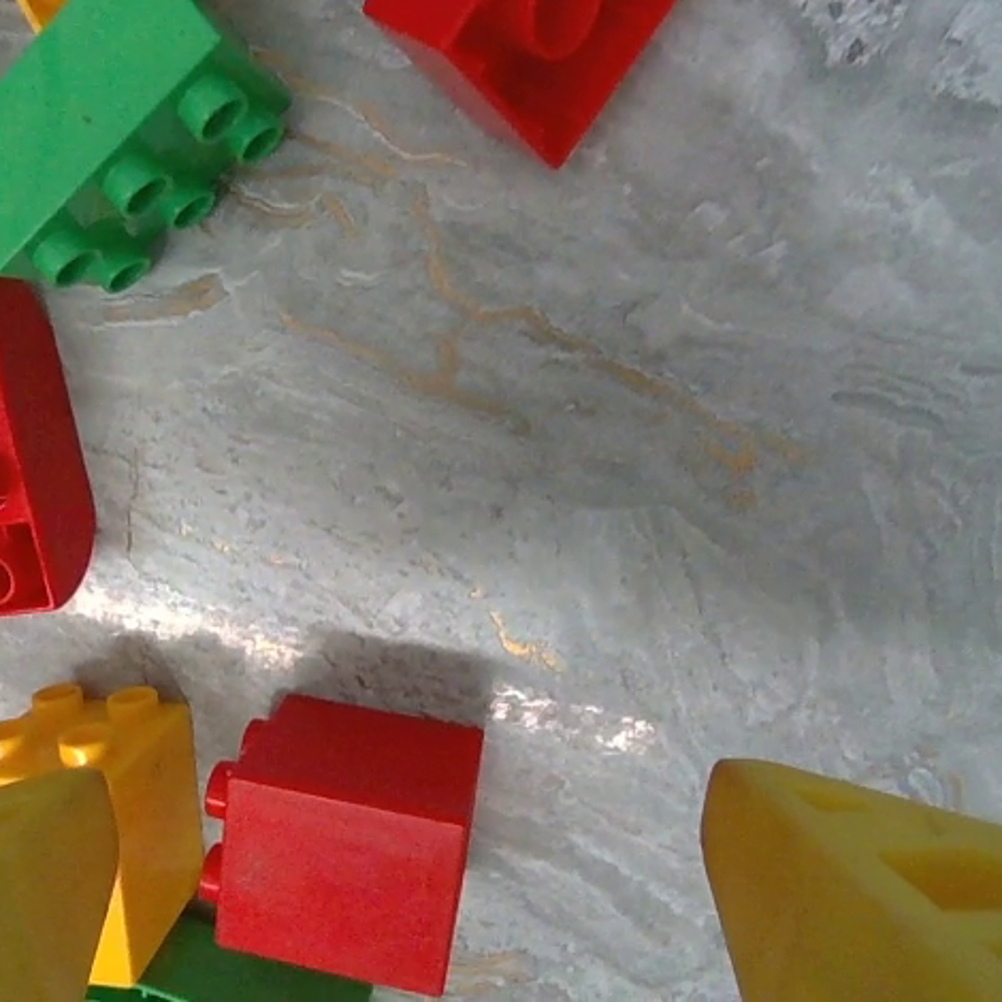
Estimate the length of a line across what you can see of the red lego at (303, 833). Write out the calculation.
True size: about 4.3 cm
Edge pixels: (209, 816), (465, 863)
Size in pixels = sqrt((465 - 209)^2 + (863 - 816)^2) = 260 px
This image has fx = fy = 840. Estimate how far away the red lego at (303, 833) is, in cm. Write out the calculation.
Depth = focal length * true size / size in pixels = 840 * 4.3 / 260 = 13.9 cm
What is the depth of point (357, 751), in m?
0.142
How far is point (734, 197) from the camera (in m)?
0.131
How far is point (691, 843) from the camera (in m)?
0.151
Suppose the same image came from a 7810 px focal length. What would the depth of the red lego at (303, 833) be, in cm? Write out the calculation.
Depth = focal length * true size / size in pixels = 7810 * 4.3 / 260 = 129.2 cm
